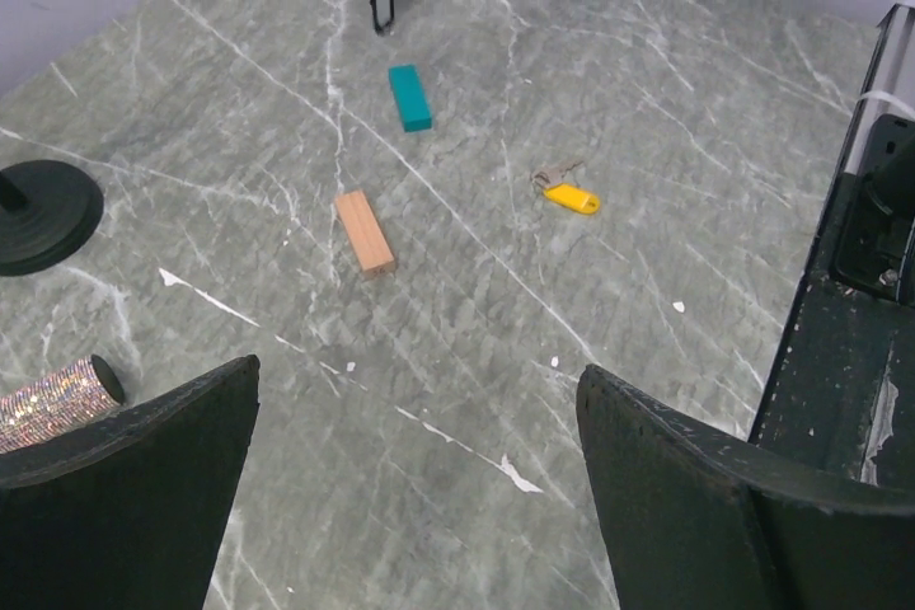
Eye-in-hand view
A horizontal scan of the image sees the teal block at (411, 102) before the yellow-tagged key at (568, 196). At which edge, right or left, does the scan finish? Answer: right
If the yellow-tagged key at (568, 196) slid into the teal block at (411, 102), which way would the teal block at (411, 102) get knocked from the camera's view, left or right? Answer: left
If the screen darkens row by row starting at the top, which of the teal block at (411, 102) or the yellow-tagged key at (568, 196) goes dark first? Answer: the teal block
